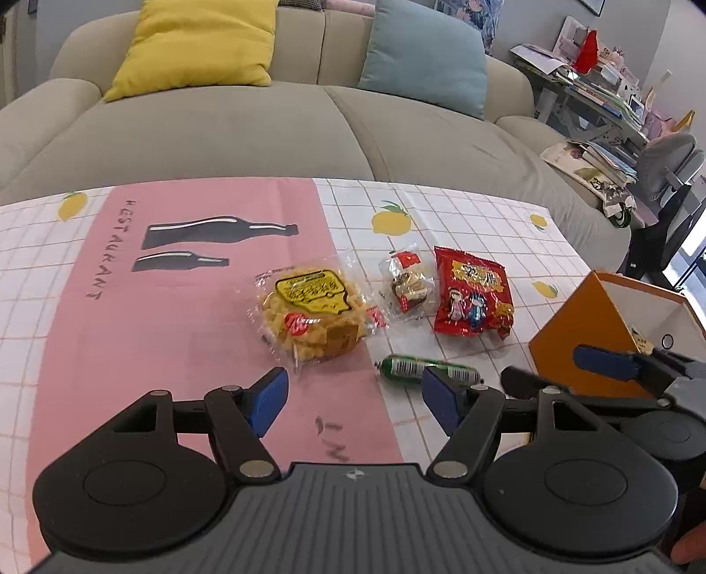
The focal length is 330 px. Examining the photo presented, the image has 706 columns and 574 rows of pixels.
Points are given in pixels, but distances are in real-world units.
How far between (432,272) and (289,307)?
18.1 centimetres

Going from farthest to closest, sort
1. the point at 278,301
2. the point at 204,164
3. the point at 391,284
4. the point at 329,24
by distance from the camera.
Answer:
the point at 329,24 > the point at 204,164 > the point at 391,284 > the point at 278,301

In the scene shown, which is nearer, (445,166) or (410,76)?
(445,166)

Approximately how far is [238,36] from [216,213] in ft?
2.18

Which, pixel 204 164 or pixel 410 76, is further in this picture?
pixel 410 76

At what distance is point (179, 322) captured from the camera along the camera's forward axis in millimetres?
246

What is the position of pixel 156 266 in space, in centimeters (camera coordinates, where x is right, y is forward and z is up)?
(-19.2, 27.8, 2.8)

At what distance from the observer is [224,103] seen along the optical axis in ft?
1.84

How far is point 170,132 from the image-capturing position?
0.46m

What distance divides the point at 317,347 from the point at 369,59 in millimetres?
982

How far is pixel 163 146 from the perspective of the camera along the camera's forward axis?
431 mm

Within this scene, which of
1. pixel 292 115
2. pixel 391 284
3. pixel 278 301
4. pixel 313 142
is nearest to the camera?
pixel 278 301

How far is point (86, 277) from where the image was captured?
0.810ft

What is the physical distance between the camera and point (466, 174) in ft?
1.95

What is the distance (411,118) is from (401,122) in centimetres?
5.7

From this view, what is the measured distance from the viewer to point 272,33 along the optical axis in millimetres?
705

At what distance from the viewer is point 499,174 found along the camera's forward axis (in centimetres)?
63.9

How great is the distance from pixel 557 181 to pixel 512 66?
2.843 ft

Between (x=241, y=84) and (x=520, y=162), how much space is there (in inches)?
29.14

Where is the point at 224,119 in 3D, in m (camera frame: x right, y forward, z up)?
(-0.244, 0.518, 0.329)

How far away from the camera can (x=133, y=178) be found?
0.37 metres

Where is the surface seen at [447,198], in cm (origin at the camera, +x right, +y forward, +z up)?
(15.0, 50.2, 15.7)
